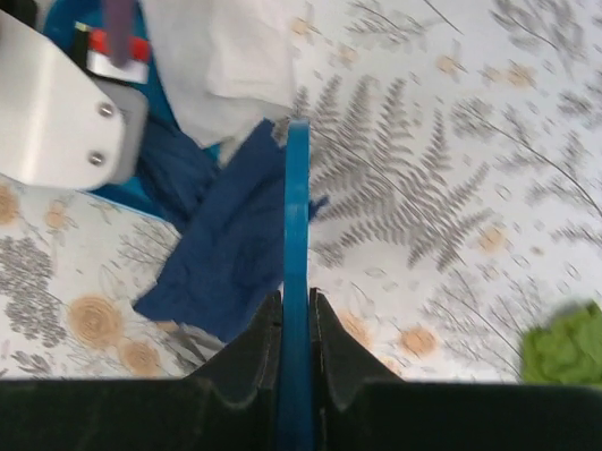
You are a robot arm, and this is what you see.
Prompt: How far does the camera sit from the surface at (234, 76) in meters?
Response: about 0.272 m

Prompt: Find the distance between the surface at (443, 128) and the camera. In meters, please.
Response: about 0.267 m

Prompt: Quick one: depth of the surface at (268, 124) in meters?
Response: about 0.275 m

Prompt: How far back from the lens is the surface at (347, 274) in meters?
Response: about 0.290 m

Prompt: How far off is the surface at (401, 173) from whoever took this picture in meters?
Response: about 0.275 m

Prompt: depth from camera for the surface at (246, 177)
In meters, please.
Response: about 0.276 m

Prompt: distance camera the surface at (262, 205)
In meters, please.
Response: about 0.279 m

